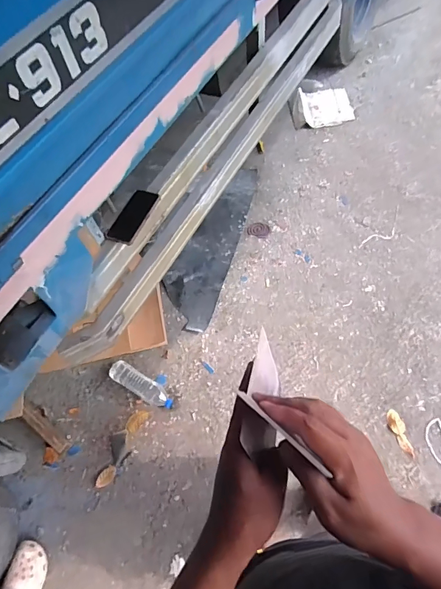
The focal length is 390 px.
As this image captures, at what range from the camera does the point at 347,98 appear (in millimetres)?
2294

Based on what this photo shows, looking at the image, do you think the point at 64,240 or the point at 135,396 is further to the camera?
the point at 135,396

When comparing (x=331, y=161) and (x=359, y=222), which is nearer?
(x=359, y=222)

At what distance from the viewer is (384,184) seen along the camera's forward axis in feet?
6.416

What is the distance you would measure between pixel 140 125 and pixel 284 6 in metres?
0.833

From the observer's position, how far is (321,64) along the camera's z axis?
2167mm

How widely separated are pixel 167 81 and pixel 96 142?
23.9 centimetres

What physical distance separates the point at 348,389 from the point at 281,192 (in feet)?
3.389

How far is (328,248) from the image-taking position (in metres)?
1.809

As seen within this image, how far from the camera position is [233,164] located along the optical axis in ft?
4.641

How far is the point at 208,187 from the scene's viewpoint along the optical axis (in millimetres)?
1295

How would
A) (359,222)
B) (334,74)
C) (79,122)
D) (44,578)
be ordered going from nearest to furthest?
(79,122) → (44,578) → (359,222) → (334,74)

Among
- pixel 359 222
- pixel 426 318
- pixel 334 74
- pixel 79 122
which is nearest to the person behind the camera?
pixel 79 122

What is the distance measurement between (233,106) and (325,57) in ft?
4.138

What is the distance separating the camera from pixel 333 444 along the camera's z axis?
313 mm

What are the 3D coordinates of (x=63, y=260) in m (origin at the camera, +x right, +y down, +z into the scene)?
(-0.334, -0.071, 0.833)

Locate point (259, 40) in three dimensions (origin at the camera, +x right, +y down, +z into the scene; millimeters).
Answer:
(126, -822, 1263)

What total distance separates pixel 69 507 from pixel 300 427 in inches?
53.88

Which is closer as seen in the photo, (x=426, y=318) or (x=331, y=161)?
(x=426, y=318)

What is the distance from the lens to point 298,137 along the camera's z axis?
2.176 m

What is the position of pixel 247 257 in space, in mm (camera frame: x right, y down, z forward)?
(124, -169, 1805)

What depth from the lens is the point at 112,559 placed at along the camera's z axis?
129.5 centimetres

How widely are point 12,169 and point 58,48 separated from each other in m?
0.202
